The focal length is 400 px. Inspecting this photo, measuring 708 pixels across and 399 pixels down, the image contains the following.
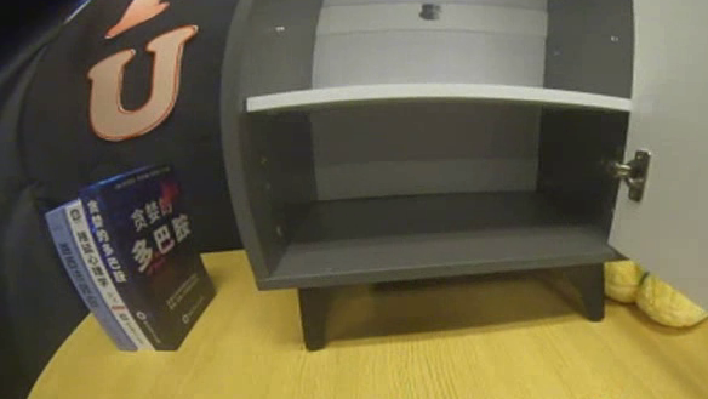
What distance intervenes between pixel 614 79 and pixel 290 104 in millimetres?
346

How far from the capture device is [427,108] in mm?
606

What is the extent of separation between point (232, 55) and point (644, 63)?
0.38 metres

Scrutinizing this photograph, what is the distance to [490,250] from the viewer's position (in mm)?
383

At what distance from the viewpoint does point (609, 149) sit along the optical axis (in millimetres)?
387

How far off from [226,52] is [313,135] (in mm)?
314

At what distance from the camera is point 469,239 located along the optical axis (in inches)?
16.58

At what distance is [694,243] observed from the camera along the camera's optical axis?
0.24 meters

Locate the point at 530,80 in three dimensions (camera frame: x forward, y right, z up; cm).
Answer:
(58.0, 26.2, 23.4)

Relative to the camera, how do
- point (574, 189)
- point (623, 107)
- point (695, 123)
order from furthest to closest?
point (574, 189) → point (623, 107) → point (695, 123)

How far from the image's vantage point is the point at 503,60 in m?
0.57

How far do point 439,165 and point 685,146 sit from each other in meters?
0.40

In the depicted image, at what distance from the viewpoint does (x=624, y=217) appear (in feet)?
1.12

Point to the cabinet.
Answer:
(437,104)

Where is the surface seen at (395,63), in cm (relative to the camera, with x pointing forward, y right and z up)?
(59.1, 4.7, 24.3)

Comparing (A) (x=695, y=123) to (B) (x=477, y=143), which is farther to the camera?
(B) (x=477, y=143)

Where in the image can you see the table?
(437, 365)

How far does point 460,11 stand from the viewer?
0.56 meters

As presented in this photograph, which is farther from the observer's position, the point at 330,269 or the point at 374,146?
the point at 374,146
